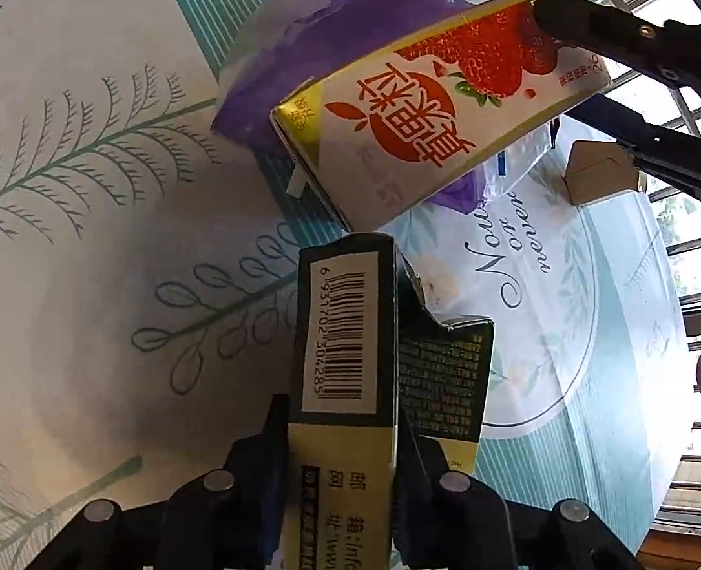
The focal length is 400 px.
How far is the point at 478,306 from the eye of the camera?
0.186 meters

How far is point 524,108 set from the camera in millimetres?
123

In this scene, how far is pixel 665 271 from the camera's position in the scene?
1.109ft

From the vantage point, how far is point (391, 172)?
0.122 metres

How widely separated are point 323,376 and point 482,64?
112 millimetres

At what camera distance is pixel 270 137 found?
0.138 meters

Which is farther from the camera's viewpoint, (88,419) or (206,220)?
(206,220)

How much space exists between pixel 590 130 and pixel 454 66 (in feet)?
0.902

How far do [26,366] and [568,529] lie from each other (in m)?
0.158

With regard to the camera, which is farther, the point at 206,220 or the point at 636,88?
the point at 636,88

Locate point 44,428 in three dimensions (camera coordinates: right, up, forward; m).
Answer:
(-0.100, -0.046, 0.096)

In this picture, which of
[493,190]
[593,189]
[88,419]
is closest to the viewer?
[88,419]

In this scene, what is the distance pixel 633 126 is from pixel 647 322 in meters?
0.221

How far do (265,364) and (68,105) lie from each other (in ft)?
0.425

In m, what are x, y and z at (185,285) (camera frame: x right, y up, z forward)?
(-0.056, 0.000, 0.128)

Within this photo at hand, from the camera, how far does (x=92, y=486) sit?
0.326ft

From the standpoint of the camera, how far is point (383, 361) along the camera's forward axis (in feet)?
0.310

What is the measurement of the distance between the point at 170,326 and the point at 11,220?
0.073 metres

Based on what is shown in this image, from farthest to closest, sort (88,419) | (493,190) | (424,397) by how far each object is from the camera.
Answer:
1. (493,190)
2. (424,397)
3. (88,419)

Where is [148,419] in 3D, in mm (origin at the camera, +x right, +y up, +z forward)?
(-66, -44, 114)

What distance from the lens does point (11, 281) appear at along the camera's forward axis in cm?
9.9

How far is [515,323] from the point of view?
197 millimetres

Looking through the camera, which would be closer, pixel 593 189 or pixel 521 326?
pixel 521 326
